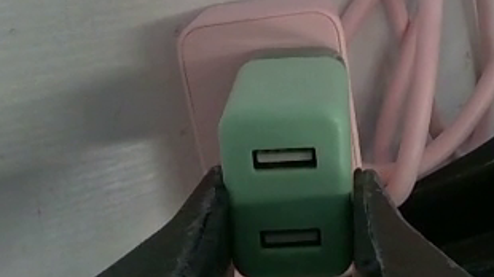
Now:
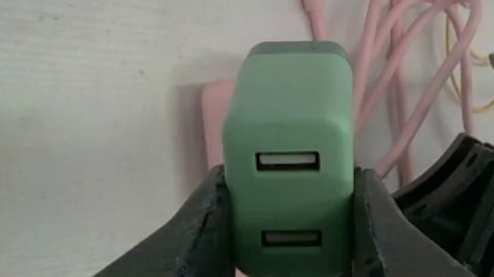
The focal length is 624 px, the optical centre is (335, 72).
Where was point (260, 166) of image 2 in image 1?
moved
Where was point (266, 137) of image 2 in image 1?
moved
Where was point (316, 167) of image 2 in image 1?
moved
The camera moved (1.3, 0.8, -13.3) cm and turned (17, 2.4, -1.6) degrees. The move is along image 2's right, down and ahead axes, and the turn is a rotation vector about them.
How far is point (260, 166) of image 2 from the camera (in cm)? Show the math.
In image 1: it moved, so can't triangulate
Depth ≈ 12.1 cm
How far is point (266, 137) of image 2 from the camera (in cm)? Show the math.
In image 1: it moved, so can't triangulate
Depth ≈ 11.9 cm
